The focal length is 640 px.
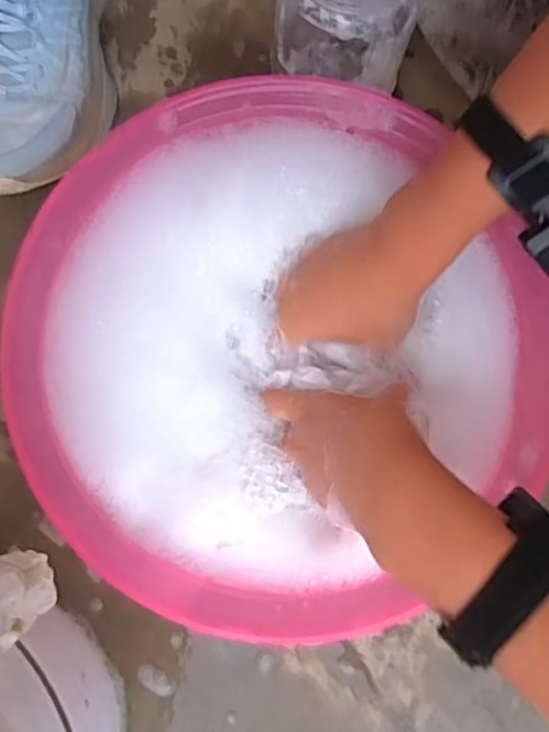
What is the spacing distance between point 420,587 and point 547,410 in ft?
0.521

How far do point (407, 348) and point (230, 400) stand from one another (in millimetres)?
122

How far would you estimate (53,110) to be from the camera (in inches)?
18.78

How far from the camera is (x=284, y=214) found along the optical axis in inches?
16.37

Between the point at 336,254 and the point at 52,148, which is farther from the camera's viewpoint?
the point at 52,148

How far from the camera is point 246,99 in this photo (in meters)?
0.416

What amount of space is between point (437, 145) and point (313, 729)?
0.411 meters

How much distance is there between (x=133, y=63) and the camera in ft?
1.779

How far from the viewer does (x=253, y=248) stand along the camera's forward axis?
0.419m

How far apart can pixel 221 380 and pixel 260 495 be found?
0.075 meters

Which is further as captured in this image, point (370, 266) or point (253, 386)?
point (253, 386)

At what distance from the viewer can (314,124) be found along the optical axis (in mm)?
431

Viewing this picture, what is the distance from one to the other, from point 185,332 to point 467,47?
1.093 feet

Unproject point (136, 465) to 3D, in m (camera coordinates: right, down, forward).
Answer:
(-0.082, 0.058, 0.387)

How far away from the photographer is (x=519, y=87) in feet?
1.025

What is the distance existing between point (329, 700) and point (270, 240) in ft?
1.072

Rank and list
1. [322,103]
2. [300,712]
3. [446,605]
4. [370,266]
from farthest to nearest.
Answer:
[300,712], [322,103], [370,266], [446,605]

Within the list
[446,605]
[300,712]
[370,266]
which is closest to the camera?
[446,605]

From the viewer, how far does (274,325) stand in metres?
0.421

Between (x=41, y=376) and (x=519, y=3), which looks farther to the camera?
(x=519, y=3)

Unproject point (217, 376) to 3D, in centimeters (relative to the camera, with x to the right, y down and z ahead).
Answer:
(-3.7, 0.6, 41.7)

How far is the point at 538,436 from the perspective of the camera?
1.308 ft

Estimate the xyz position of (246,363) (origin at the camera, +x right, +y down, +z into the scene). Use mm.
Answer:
(-18, -3, 425)
